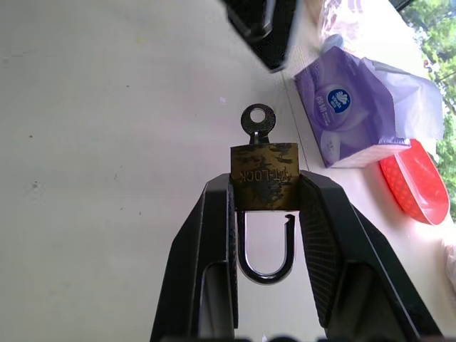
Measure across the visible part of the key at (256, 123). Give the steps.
Physical size ≈ 1.3 cm
Edges: (241, 124), (275, 122)
Size in pixels = √((275 - 241)² + (124 - 122)²) = 34 px
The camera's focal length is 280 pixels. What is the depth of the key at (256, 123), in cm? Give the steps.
Depth = focal length · physical size / size in pixels = 280 · 1.3 / 34 = 10.7 cm
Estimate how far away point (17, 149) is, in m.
0.143
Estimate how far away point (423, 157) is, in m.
0.391
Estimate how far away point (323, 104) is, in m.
0.297
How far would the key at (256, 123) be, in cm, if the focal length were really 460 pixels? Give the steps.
Depth = focal length · physical size / size in pixels = 460 · 1.3 / 34 = 17.6 cm
